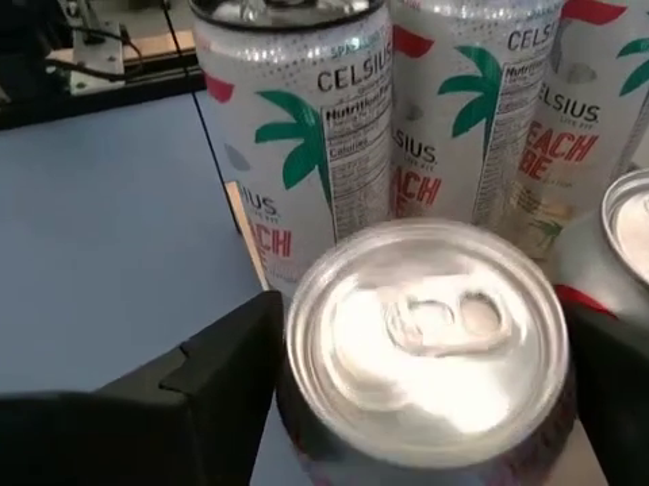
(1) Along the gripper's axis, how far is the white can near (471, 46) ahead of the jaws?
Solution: 50mm
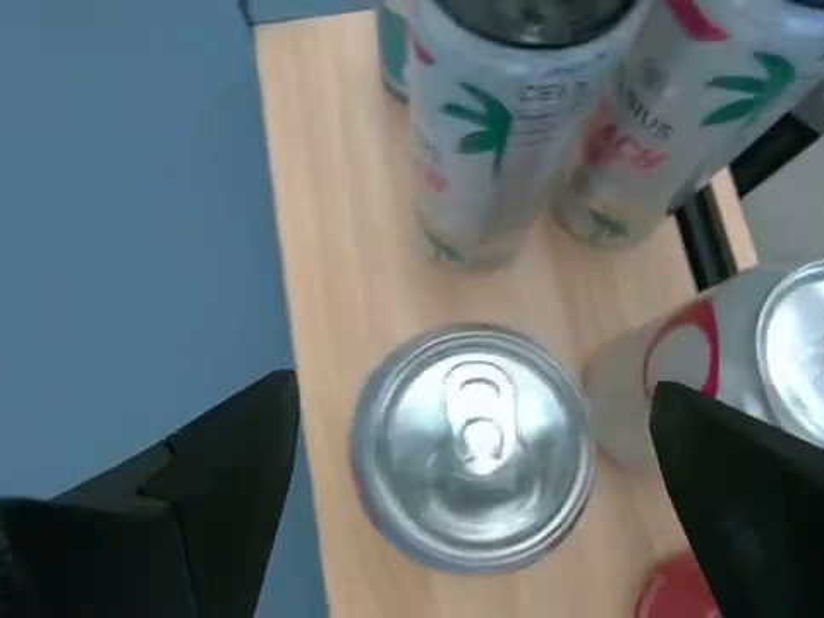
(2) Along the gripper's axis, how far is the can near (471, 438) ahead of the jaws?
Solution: 15mm
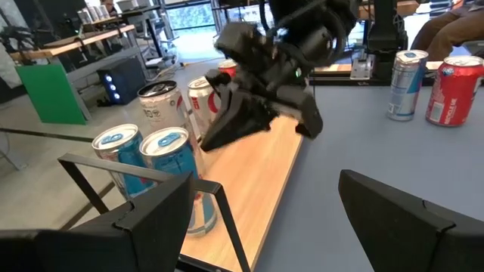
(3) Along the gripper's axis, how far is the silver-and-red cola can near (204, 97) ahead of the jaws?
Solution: 310mm
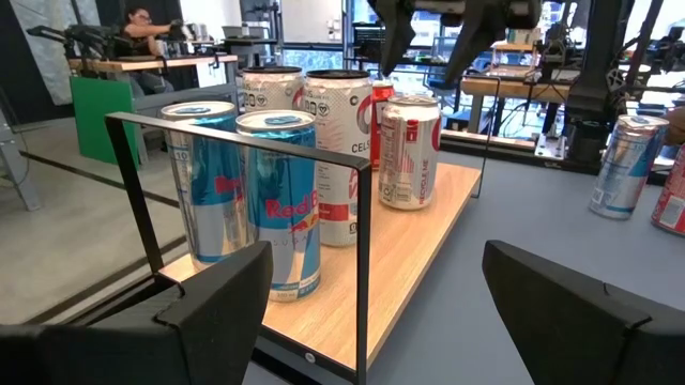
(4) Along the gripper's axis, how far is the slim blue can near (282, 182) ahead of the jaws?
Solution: 114mm
